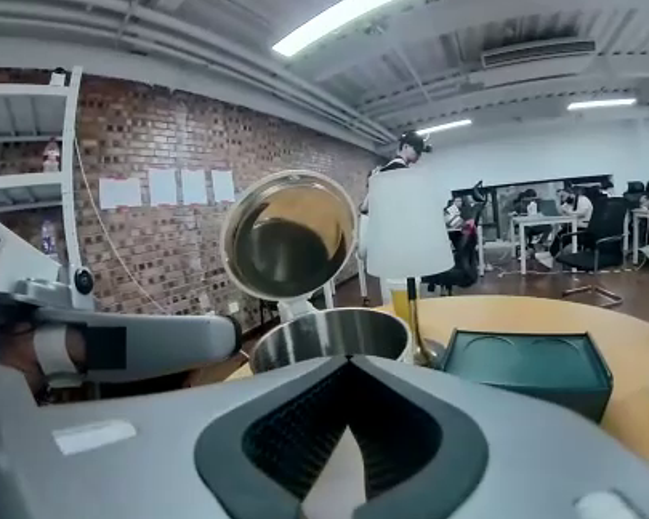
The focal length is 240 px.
Operator: Is the camera more than 3.8 m away from pixel (388, 45)? Write 1 for yes and 0 for no.
Robot: 0
Operator: Order pixel (359, 111) and pixel (351, 48) by distance to the camera: which is closest?
Robot: Pixel (351, 48).
Operator: If you stretched a string from pixel (388, 45) straight to pixel (542, 364), how long would it be?
Robot: 2.56 m.
Operator: Estimate depth: pixel (149, 274).
Robot: 1.66 m.
Operator: Give me the depth of pixel (159, 209).
Robot: 1.70 m.
